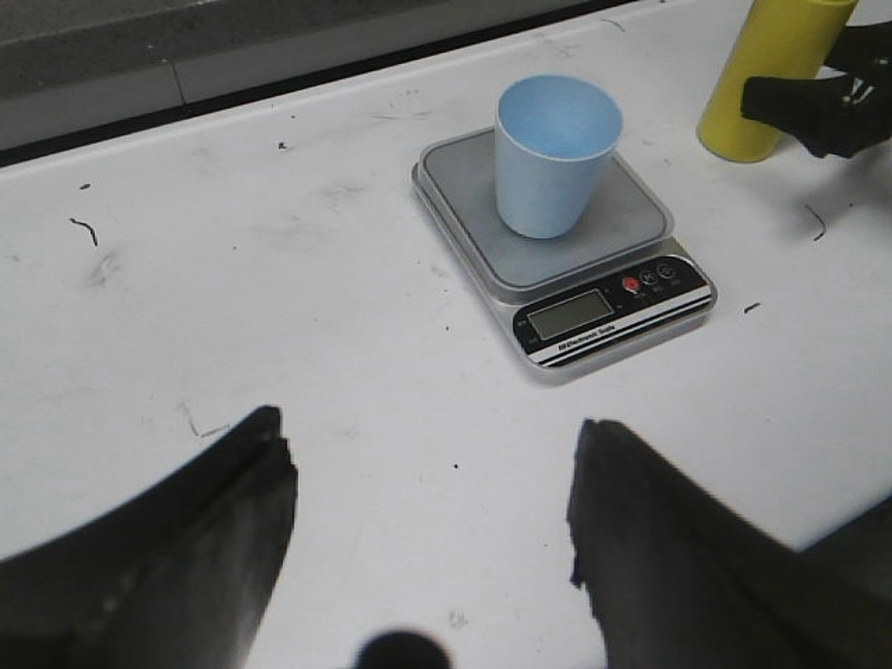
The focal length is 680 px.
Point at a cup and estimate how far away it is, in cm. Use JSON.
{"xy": [559, 124], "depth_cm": 44.4}
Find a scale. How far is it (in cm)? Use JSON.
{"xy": [583, 298], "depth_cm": 44.7}
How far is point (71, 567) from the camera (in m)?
0.07
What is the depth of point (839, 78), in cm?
43.9
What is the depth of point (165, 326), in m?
0.44
